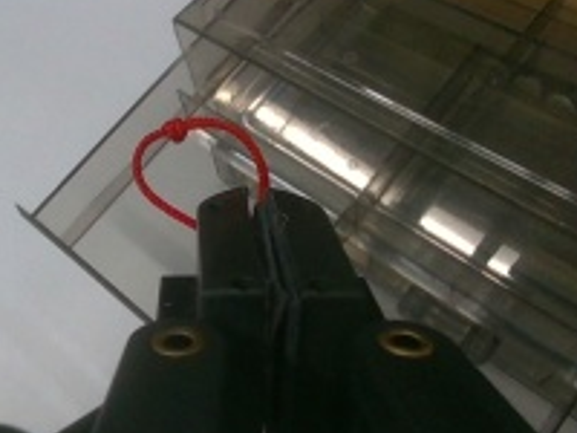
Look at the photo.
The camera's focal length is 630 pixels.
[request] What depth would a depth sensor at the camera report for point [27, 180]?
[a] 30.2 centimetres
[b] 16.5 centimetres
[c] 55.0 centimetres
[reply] [a] 30.2 centimetres
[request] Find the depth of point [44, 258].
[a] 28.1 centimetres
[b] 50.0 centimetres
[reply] [a] 28.1 centimetres
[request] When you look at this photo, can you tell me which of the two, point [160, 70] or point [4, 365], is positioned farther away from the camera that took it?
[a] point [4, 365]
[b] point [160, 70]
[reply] [b] point [160, 70]
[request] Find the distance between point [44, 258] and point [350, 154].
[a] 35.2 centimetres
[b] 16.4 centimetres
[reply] [b] 16.4 centimetres
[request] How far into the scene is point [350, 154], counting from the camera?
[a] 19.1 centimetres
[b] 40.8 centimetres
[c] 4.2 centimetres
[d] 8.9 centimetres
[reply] [a] 19.1 centimetres
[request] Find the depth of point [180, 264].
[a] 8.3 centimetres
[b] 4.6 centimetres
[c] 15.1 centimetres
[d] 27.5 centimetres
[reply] [d] 27.5 centimetres
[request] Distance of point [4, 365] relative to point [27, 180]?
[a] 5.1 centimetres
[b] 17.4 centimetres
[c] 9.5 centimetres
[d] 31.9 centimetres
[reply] [c] 9.5 centimetres
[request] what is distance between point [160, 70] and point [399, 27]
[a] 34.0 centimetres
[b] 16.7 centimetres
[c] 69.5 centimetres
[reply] [b] 16.7 centimetres
